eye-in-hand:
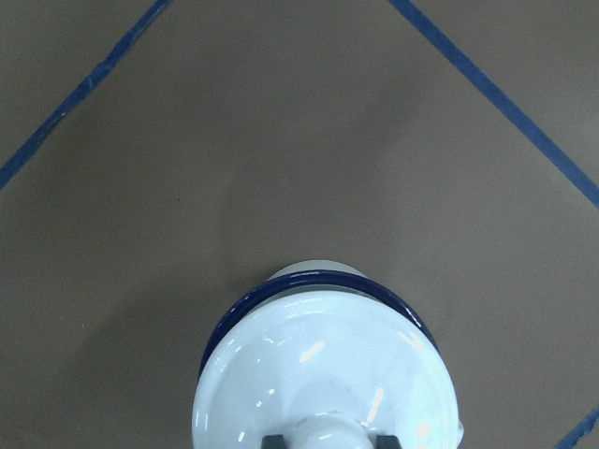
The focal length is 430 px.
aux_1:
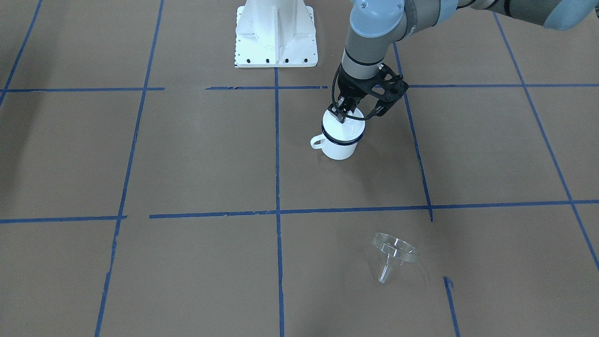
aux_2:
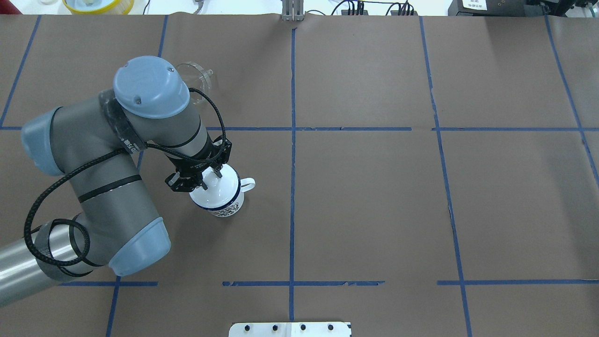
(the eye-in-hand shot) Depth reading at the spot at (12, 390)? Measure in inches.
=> About 11.9 inches from the camera.
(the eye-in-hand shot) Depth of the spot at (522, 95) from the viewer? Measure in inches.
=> I'd say 11.0 inches.
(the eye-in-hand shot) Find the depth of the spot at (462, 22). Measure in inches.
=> About 11.0 inches from the camera.
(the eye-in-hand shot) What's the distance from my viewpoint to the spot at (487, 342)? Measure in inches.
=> Around 11.3 inches.
